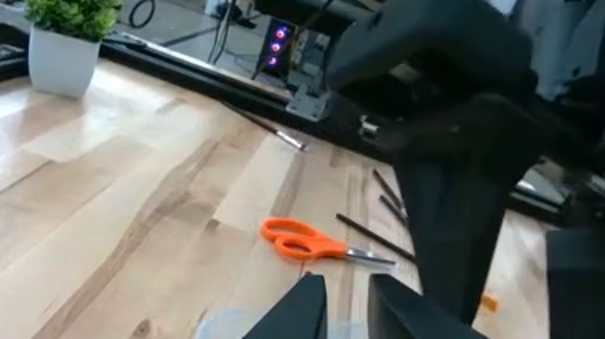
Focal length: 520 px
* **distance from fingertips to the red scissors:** 34.3 centimeters
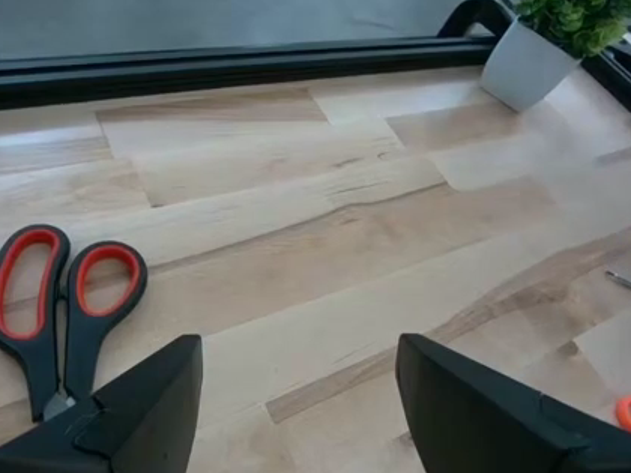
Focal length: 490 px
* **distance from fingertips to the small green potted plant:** 44.0 centimeters
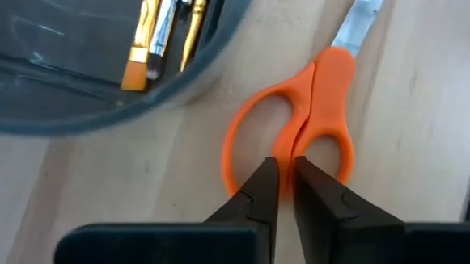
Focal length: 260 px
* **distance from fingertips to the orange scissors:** 3.4 centimeters
